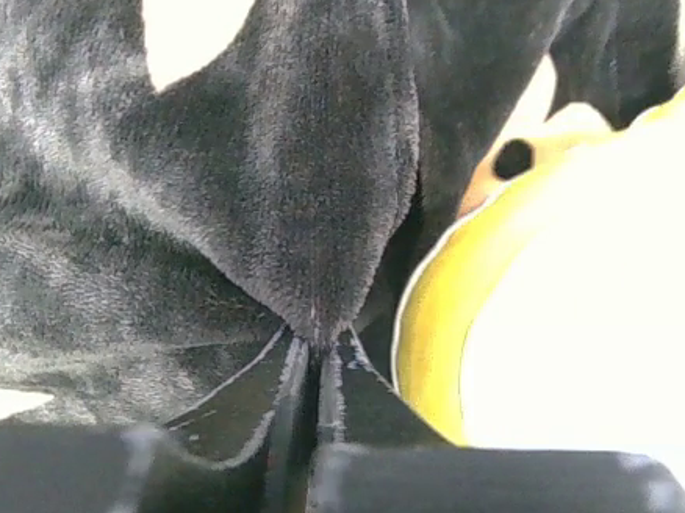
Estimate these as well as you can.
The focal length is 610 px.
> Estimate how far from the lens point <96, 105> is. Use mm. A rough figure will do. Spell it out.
two hundred twelve millimetres
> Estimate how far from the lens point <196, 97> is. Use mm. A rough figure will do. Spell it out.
two hundred six millimetres
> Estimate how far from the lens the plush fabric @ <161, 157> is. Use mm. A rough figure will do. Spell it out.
two hundred five millimetres
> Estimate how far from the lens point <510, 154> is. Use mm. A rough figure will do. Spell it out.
two hundred ninety-four millimetres
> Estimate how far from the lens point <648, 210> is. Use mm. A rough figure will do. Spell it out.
one hundred eighty-one millimetres
